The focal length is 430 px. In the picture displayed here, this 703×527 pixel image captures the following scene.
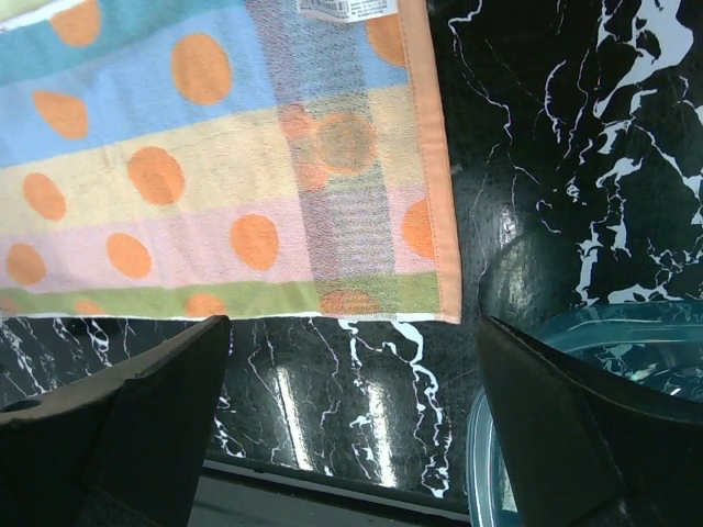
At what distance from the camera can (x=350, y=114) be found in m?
0.258

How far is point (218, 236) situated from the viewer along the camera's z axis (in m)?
0.328

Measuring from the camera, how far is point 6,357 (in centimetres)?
51.5

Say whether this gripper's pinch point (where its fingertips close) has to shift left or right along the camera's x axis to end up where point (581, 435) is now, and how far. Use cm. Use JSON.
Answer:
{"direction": "right", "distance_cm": 4.4}

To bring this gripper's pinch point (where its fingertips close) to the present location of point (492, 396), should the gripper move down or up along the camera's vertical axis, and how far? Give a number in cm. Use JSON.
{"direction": "down", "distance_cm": 2.0}

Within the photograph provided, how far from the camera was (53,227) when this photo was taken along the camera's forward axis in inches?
15.00

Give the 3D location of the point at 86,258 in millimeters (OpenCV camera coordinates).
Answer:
(-243, -9, 384)

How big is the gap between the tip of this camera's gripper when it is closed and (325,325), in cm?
19.1

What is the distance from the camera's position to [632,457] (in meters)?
0.065

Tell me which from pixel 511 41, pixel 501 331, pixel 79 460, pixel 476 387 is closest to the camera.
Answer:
pixel 79 460

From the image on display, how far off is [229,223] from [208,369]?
208 mm

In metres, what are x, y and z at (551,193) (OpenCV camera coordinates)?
(0.112, -0.042, 0.244)

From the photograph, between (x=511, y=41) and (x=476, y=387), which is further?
(x=476, y=387)

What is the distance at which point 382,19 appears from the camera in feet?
0.755

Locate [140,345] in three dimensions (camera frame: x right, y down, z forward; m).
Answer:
(-0.213, 0.076, 0.422)

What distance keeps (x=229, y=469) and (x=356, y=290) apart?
0.292 meters

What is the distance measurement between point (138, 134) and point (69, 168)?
0.084m

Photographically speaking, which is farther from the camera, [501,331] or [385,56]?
[385,56]

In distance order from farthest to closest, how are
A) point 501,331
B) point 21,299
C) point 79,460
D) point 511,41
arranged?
point 21,299
point 511,41
point 501,331
point 79,460

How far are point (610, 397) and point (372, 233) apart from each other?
22.0 cm

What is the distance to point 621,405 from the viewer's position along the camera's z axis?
0.236ft

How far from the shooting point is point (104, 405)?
0.077m

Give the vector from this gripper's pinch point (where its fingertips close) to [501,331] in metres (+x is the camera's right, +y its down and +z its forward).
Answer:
(0.044, -0.001, -0.024)

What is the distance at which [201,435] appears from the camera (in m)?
0.123

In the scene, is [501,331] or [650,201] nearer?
[501,331]

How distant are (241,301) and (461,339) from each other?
175mm

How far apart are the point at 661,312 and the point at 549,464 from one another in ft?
0.660
